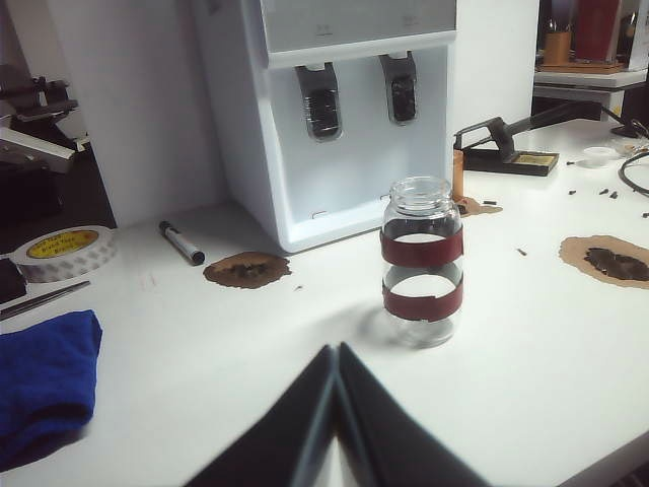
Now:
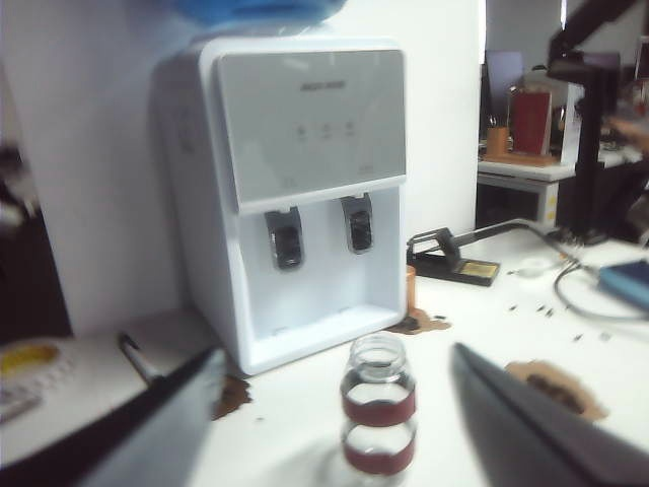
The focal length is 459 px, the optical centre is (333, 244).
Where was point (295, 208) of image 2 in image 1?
[330, 64]
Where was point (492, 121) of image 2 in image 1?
[552, 25]
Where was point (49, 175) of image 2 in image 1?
[81, 54]
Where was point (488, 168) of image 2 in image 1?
[545, 79]
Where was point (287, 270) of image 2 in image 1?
[323, 139]
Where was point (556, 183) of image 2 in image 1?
[622, 90]
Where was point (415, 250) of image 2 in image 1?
[463, 143]
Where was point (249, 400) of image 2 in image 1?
[290, 272]
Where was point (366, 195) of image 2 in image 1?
[410, 55]
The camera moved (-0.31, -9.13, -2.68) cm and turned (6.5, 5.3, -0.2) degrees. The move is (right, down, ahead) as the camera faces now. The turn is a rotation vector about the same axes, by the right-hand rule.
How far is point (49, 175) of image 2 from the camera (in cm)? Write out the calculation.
In image 1: (81, 54)
Lens distortion: small
With the camera's turn undone = (81, 54) rotated by (-6.5, -5.3, 0.2) degrees = (35, 103)
Shift in y = 103 - 175 = -72 px
Pixels from centre = 103 - 244 = -141 px
Depth = (focal length * move down - pixels from centre * move ahead) / shift = (459 * (-9.13) - (-141) * (-2.68)) / (-72) = (-4190.67 - 377.88) / (-72) = -4568.55 / (-72) = 63.5 cm
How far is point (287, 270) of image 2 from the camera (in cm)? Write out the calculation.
In image 1: (323, 139)
Lens distortion: small
With the camera's turn undone = (323, 139) rotated by (-6.5, -5.3, 0.2) degrees = (281, 192)
Shift in y = 192 - 270 = -78 px
Pixels from centre = 192 - 244 = -52 px
Depth = (focal length * move down - pixels from centre * move ahead) / shift = (459 * (-9.13) - (-52) * (-2.68)) / (-78) = (-4190.67 - 139.36) / (-78) = -4330.03 / (-78) = 55.5 cm
